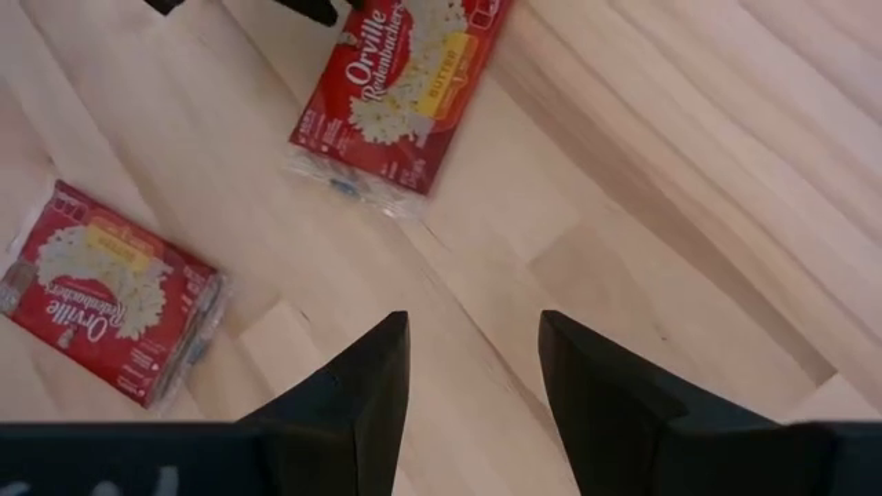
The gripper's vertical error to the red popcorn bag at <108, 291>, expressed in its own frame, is 7.8 centimetres down.
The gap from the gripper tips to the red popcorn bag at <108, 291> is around 30.9 centimetres.
